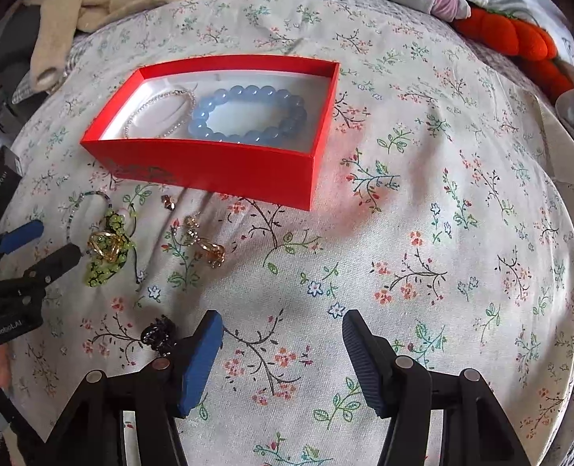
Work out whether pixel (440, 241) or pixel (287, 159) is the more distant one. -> pixel (440, 241)
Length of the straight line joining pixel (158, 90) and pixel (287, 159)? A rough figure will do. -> roughly 16 cm
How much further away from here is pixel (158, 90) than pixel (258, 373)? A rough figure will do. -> roughly 5 cm
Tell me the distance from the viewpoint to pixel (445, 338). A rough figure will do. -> roughly 13 cm
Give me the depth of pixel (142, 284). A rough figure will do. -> roughly 14 cm
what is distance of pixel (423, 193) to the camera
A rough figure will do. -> roughly 16 cm
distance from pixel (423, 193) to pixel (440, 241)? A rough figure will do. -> roughly 4 cm
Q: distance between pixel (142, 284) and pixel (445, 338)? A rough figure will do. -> roughly 21 cm
